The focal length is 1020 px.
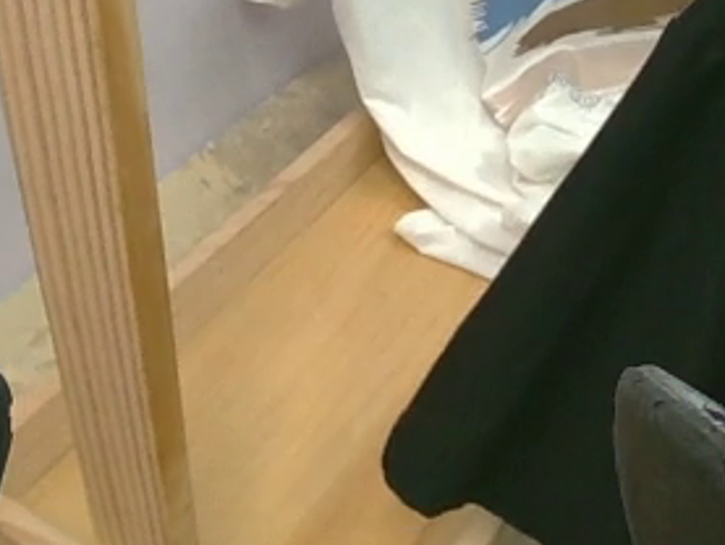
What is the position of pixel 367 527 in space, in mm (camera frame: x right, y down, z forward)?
(3, 130, 527)

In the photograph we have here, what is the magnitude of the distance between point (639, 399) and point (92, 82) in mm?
188

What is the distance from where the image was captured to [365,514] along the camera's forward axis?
532mm

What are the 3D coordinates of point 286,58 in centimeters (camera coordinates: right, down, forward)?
(-6.2, -17.4, 82.1)

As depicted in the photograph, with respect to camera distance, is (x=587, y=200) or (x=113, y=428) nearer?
(x=587, y=200)

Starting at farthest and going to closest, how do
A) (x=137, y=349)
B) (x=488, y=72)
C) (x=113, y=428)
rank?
(x=488, y=72)
(x=113, y=428)
(x=137, y=349)

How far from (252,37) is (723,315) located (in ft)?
1.640

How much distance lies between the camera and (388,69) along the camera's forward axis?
0.696 m

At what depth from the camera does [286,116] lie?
80.3 cm

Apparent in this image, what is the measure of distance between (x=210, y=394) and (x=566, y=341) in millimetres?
265

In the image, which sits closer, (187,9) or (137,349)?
(137,349)

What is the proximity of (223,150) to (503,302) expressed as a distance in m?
0.434

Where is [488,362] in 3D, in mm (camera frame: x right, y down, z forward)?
(47, 33, 380)

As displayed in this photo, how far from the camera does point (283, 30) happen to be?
80.1 cm

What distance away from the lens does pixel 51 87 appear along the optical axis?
0.284 meters

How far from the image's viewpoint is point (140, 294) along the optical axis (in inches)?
12.79

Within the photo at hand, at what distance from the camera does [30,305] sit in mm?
633

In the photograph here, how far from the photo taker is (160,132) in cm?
71.8

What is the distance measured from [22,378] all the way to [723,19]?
43.6 cm

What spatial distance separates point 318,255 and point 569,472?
0.302 meters

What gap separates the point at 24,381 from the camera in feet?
1.926

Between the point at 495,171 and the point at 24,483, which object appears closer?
the point at 24,483

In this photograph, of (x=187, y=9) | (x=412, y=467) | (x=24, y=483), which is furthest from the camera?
(x=187, y=9)
